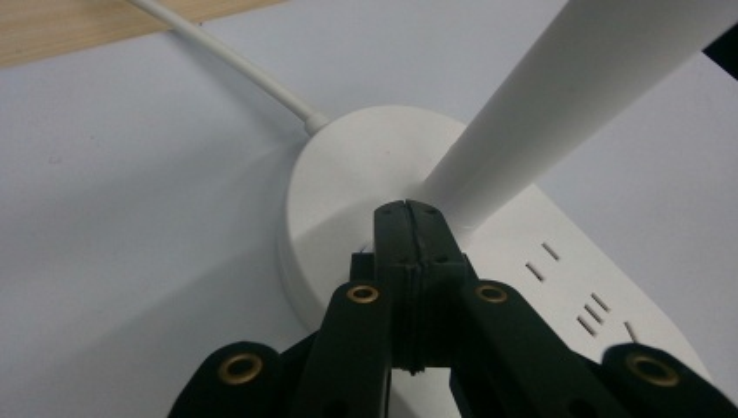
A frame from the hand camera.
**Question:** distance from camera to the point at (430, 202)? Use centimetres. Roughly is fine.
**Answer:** 10

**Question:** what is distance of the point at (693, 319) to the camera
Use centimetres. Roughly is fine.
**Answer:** 19

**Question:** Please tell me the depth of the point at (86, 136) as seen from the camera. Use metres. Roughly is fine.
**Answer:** 0.14

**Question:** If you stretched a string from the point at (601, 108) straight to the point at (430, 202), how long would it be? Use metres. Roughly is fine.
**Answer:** 0.04

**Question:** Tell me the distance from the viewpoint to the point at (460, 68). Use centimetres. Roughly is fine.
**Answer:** 22

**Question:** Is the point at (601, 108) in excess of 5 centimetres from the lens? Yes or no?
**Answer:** yes

